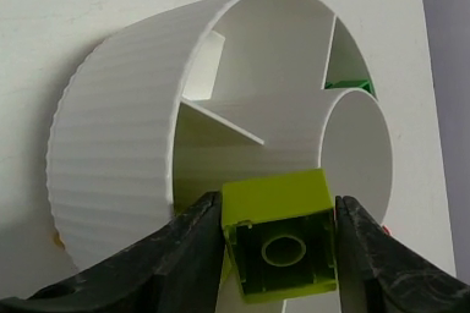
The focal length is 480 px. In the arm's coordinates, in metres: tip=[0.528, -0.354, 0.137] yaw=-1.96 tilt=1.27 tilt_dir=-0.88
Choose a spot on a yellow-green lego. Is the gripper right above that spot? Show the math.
Yellow-green lego: pixel (277, 217)
Where the gripper would land: (279, 205)
Error right in the picture ≈ -0.014 m
Error up in the picture ≈ -0.003 m
Picture right, in the arm's axes = (cos(yaw), sin(yaw)) = (cos(-1.96), sin(-1.96)) = (-0.379, -0.925)
Picture up, in the arm's axes = (-sin(yaw), cos(yaw)) = (0.925, -0.379)
Move = error right × picture right + error up × picture up = -0.014 × (-0.379, -0.925) + (-0.003) × (0.925, -0.379) = (0.003, 0.014) m
Goal = tip + move = (0.528, -0.354) + (0.003, 0.014) = (0.531, -0.340) m
Length of the move = √(0.003² + 0.014²) = 0.014 m
Lined up (within 0.02 m)? 0.014 < 0.02, so yes
